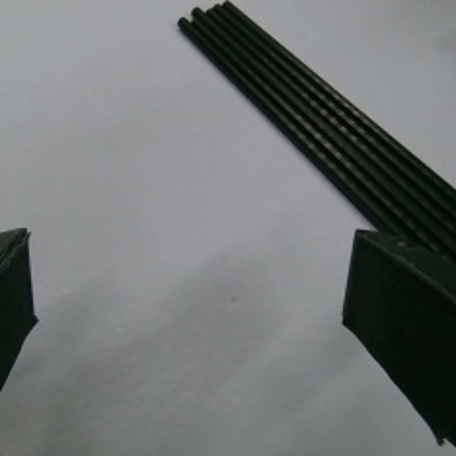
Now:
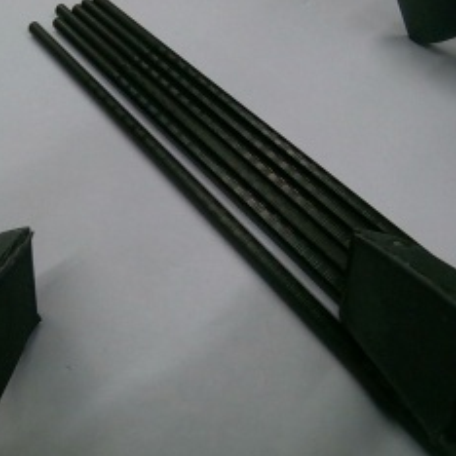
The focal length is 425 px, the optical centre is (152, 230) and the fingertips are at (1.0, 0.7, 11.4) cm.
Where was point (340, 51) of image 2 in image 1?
[429, 68]
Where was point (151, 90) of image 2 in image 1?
[278, 86]
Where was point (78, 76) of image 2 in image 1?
[217, 69]
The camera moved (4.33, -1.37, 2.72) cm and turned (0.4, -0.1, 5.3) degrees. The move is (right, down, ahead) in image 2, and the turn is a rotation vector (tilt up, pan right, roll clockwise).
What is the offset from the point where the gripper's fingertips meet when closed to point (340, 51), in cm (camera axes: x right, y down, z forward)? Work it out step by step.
Same point in image 1: (429, 68)
Lens distortion: small
Without the rotation = (429, 68) rotated by (-0.4, 0.1, -5.3) degrees = (413, 46)
Disparity in x = 413 - 340 = 73 px
Pixels from centre = 413 - 152 = 261 px
Depth = (focal length * move right - pixels from centre * move ahead) / disparity = (425 * 4.33 - 261 * 2.72) / 73 = (1840.25 - 709.92) / 73 = 1130.33 / 73 = 15.5 cm
Right of the camera = (x - centre x) * depth / focal length = (340 - 152) * 15.5 / 425 = 6.9 cm
Down from the camera = (y - centre y) * depth / focal length = (51 - 230) * 15.5 / 425 = -6.5 cm
Offset = (right, down, depth) - fingertips = (6.9, -6.5, 15.5) - (1.0, 0.7, 11.4) = (5.9, -7.2, 4.1) cm
Would the fingertips close on that exact spot? no
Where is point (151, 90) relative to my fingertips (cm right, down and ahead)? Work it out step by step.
Same point in image 1: (278, 86)
Lens distortion: small
Without the rotation = (278, 86) rotated by (-0.4, 0.1, -5.3) degrees = (265, 78)
Disparity in x = 265 - 151 = 114 px
Pixels from centre = 265 - 152 = 113 px
Depth = (focal length * move right - pixels from centre * move ahead) / disparity = (425 * 4.33 - 113 * 2.72) / 114 = (1840.25 - 307.36) / 114 = 1532.89 / 114 = 13.4 cm
Right of the camera = (x - centre x) * depth / focal length = (151 - 152) * 13.4 / 425 = 0.0 cm
Down from the camera = (y - centre y) * depth / focal length = (90 - 230) * 13.4 / 425 = -4.4 cm
Offset = (right, down, depth) - fingertips = (0.0, -4.4, 13.4) - (1.0, 0.7, 11.4) = (-1.0, -5.1, 2.0) cm
Would the fingertips close on that exact spot? no
